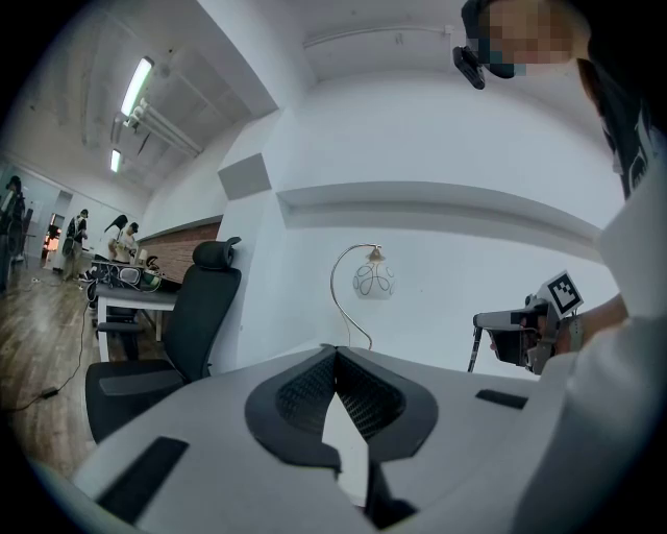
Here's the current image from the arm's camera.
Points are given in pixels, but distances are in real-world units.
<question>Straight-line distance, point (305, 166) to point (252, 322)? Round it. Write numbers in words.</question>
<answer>Ninety centimetres.</answer>
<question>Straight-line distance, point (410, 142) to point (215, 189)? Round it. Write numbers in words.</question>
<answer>One hundred sixty centimetres.</answer>
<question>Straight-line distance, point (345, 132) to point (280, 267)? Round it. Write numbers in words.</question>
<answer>Ninety-one centimetres.</answer>
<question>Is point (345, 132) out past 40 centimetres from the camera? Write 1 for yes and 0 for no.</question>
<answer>1</answer>
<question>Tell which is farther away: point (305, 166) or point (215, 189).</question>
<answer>Point (215, 189).</answer>
